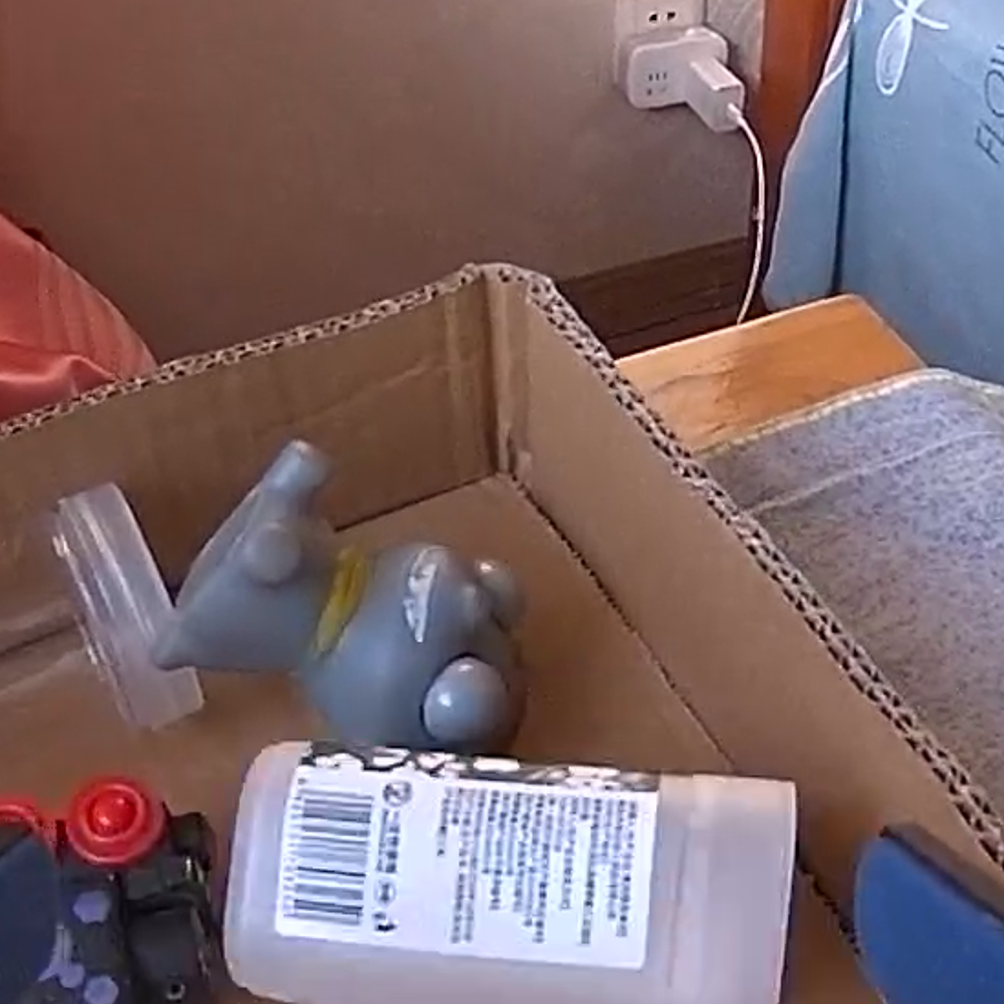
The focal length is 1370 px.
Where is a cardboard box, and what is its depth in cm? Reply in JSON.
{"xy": [622, 405], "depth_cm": 27.3}
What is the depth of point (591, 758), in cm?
28.3
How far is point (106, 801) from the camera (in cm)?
24.8
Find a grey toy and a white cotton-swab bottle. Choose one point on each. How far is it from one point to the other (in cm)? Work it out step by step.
Grey toy: at (375, 615), depth ≈ 25.4 cm
White cotton-swab bottle: at (512, 898), depth ≈ 19.6 cm
Gap in the image plane ≈ 4.5 cm
Depth gap = 25.4 − 19.6 = 5.8 cm
Total distance = √(gap in the image plane² + depth gap²) = √(4.5² + 5.8²) = 7.3 cm
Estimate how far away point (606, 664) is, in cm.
30.1
